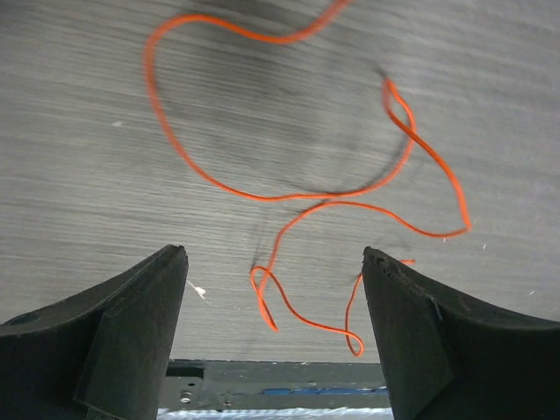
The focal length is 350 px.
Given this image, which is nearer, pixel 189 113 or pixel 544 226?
pixel 189 113

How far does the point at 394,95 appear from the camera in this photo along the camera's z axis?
157 millimetres

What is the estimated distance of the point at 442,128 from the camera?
17.2 cm

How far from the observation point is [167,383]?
31.3 cm

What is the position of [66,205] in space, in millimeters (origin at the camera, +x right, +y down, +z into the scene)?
(-110, -3, 179)

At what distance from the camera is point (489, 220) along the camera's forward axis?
0.221 metres

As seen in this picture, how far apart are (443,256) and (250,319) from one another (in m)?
0.148

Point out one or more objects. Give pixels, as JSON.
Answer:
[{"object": "thin orange cable", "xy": [263, 197]}]

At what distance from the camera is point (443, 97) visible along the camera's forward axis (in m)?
0.161

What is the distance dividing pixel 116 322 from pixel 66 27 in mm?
110

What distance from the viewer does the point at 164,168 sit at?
171mm

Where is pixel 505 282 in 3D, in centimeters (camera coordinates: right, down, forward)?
(17.8, 5.7, 27.1)

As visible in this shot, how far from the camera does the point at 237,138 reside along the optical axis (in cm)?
16.4

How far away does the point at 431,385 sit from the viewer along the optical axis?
8.4 cm

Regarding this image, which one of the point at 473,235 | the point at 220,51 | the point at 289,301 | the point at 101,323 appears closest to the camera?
the point at 101,323

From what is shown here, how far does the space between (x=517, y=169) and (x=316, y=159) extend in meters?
0.117

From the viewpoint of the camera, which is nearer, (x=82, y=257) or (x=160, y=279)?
(x=160, y=279)

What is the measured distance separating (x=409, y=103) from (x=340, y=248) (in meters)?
0.099
